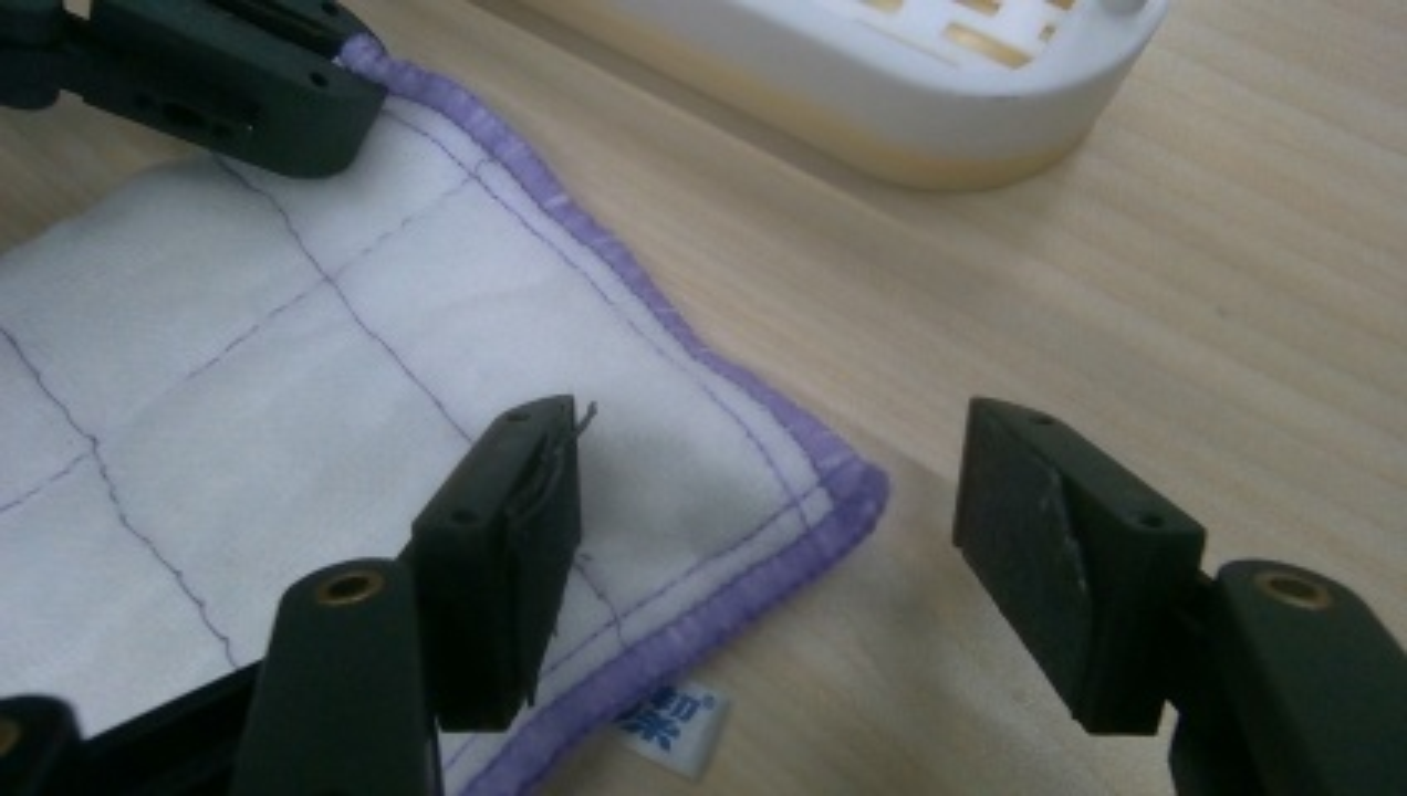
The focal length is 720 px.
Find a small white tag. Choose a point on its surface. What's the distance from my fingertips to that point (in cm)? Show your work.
Where the fingertips would meet: at (759, 440), depth ≈ 11.2 cm
Small white tag: at (675, 728), depth ≈ 10.9 cm
Ahead = object depth - fingertip depth = 10.9 - 11.2 = -0.3 cm
Right of the fingertips ≈ -1.3 cm
Down from the fingertips ≈ 4.4 cm
Distance = √(ahead² + right² + down²) = √((-0.3)² + (-1.3)² + 4.4²) = 4.6 cm
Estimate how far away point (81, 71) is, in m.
0.114
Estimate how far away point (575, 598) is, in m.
0.093
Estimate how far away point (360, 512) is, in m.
0.099
